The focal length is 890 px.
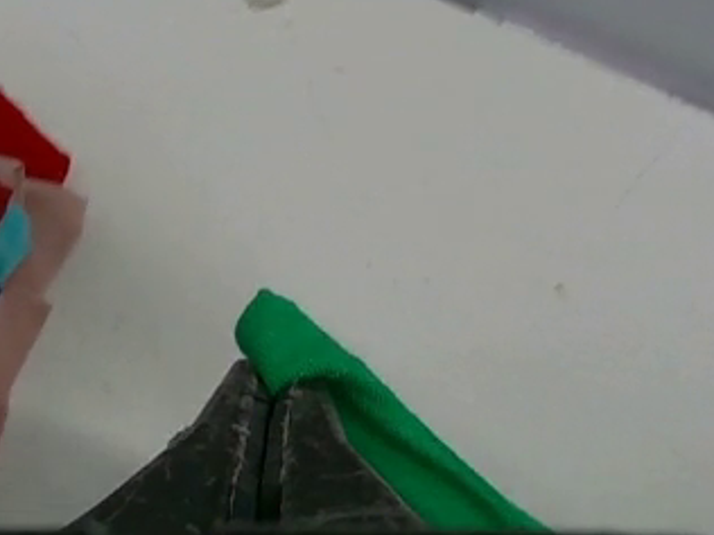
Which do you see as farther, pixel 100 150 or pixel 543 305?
pixel 543 305

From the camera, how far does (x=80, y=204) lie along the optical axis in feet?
1.536

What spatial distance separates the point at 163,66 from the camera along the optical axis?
21.06 inches

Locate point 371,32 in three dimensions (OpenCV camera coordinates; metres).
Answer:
(0.009, -0.153, 0.583)

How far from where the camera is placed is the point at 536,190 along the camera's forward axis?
58.2 centimetres

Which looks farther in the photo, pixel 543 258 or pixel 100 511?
pixel 543 258

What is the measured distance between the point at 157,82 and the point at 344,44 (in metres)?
0.125

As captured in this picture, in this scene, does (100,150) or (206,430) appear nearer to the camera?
(206,430)

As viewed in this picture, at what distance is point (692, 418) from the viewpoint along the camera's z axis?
0.565 metres

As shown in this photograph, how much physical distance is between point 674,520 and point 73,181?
409mm

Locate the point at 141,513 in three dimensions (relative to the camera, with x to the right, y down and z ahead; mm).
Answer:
(-21, 23, 83)

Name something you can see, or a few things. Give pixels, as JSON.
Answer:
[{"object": "green t-shirt", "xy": [353, 414]}]

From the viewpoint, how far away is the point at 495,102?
0.593 metres

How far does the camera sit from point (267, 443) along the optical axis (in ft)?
0.353

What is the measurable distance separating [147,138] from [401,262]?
16.8cm

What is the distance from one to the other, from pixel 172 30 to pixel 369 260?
0.186 metres

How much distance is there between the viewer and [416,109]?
1.887ft

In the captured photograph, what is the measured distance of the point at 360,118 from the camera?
1.842ft
